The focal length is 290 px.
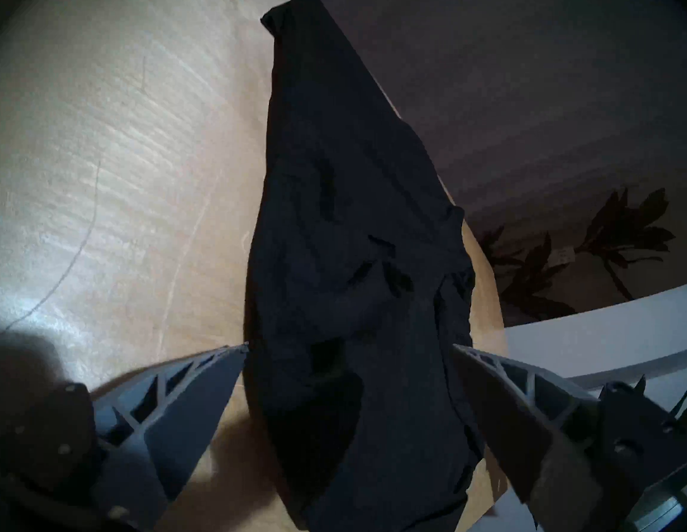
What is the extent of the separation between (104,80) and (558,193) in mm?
1629

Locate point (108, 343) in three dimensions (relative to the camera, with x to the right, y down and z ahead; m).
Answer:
(-0.083, 0.027, 0.092)

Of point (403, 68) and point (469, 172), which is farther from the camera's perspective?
point (469, 172)

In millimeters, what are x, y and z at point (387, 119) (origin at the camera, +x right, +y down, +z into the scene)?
(60, -201, 386)

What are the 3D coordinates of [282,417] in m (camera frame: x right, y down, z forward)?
(-0.030, 0.073, 0.134)

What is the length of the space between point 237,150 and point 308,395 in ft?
0.47

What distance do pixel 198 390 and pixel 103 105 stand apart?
12.8cm

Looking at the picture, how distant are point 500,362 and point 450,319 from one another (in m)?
0.30

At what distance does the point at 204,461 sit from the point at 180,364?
57 mm

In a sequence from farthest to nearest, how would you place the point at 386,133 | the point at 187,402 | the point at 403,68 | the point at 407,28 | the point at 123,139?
the point at 403,68 > the point at 407,28 > the point at 386,133 > the point at 123,139 > the point at 187,402

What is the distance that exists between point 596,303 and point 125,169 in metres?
1.65

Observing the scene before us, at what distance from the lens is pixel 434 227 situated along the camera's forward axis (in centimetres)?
42.7

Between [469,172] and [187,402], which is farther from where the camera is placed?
[469,172]

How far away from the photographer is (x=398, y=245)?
298 mm

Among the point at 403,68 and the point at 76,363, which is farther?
the point at 403,68

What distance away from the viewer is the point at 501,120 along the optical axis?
3.269ft

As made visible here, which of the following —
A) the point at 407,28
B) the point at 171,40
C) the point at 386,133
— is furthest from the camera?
the point at 407,28

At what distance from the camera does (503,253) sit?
1.51 meters

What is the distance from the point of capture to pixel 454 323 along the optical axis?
15.02 inches

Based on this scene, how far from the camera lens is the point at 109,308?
0.10 meters

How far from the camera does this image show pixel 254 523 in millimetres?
111

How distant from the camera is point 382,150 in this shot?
332 mm

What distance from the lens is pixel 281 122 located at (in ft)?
0.65
